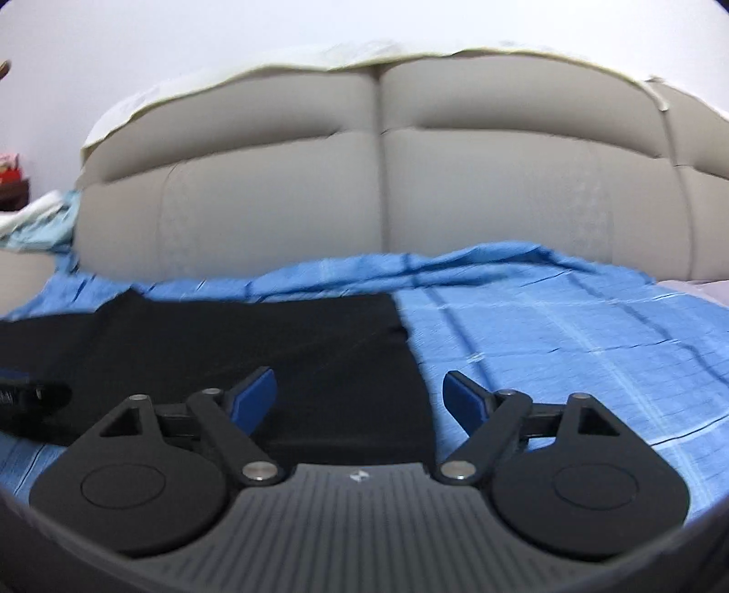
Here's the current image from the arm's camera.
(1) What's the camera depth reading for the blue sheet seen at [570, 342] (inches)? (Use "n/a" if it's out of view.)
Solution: 9.2
